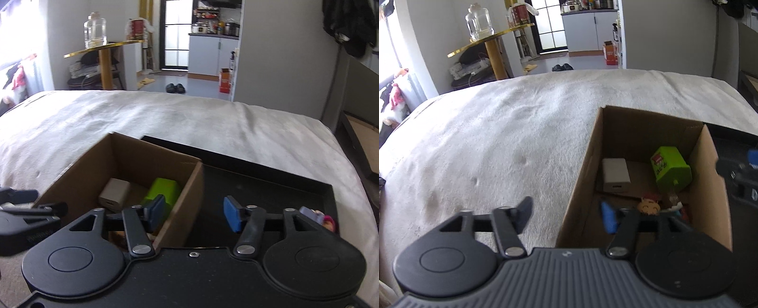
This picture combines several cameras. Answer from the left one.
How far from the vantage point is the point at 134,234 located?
0.216 ft

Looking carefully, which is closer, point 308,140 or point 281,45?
point 308,140

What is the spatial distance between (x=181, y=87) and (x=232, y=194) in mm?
1950

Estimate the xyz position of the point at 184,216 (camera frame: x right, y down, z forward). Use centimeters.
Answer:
(-1.0, 6.4, 17.8)

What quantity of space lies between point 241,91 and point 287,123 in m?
1.035

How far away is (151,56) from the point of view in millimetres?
2837

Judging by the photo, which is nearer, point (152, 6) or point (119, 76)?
point (119, 76)

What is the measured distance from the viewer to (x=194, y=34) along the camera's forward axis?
219.2cm

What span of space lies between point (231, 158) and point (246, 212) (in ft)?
0.750

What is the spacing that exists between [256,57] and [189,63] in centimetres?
155.6

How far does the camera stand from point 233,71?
1.592 meters

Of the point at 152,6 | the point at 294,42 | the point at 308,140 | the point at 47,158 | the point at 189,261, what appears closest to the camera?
the point at 189,261

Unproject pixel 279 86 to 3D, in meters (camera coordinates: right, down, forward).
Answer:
(0.740, -0.591, 1.320)

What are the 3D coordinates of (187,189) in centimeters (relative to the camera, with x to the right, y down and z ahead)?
(-0.7, 3.5, 17.5)

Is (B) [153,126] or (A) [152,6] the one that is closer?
(B) [153,126]

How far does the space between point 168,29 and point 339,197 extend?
3406mm

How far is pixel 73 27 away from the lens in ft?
3.514

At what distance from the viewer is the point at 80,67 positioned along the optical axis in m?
1.278

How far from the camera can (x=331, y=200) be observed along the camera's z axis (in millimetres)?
244

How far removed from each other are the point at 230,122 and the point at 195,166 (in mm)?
342

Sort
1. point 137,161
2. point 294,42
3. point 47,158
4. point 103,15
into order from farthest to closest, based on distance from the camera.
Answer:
point 103,15 > point 294,42 > point 47,158 > point 137,161

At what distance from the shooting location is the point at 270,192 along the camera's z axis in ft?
0.957

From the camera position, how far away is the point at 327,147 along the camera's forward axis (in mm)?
415
